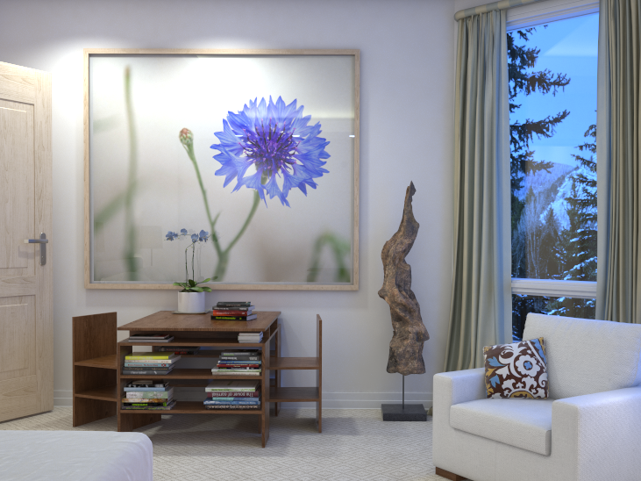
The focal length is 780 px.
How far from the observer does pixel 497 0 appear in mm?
4520

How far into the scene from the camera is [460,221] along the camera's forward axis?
4680mm

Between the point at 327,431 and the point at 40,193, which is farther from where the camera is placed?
the point at 40,193

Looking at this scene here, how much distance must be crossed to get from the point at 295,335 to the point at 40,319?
4.93 feet

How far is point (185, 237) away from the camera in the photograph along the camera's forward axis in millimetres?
4796

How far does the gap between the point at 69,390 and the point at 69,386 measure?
2 cm

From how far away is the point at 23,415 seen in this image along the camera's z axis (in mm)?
4510

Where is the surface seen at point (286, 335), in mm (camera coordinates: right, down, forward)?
(-210, 587, 4783)

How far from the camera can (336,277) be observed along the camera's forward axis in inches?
187

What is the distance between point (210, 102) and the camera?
479cm

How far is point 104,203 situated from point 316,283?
1387 millimetres

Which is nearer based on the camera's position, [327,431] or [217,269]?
[327,431]

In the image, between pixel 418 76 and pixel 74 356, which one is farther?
pixel 418 76

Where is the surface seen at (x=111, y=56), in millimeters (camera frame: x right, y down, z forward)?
(-1271, -1119, 4809)

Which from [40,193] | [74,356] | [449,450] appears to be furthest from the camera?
[40,193]

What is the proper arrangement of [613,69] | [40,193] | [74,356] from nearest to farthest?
[613,69]
[74,356]
[40,193]

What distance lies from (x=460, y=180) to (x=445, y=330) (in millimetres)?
922

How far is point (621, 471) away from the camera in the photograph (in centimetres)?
290

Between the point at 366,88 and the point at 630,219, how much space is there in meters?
1.76

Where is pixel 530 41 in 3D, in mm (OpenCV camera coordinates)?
(1203, -1139, 4452)

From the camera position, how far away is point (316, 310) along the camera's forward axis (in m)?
4.78

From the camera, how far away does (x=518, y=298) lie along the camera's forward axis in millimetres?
4429

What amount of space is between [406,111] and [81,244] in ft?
7.08
